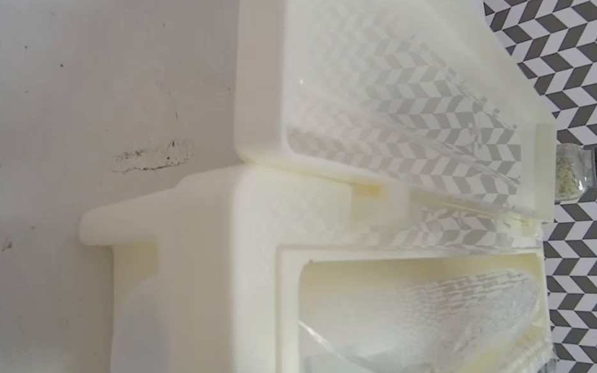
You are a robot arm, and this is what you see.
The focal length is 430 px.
Now find how far the spot at column 25, row 202 is from the spot at column 129, row 160. (in cm) No need to be exact.
4

Any idea how far the spot at column 161, row 93 is from the spot at column 55, row 156? (in cm) No need to be exact.
5

Q: distance between the spot at column 84, row 281 and the spot at column 156, row 77? (in cm) No need to be exact.
8

For this image, determine the depth of the spot at column 161, row 93. (in cm) No need to be exact.
16

I'd like the distance from the camera to the spot at column 25, row 202. (in cm) No need to be exact.
11

What's the z-distance of the spot at column 7, row 172 from the camera? (in cm) No need to be exact.
11

I want the one farther from the camera, the spot at column 55, row 156 or the spot at column 156, row 77.
spot at column 156, row 77

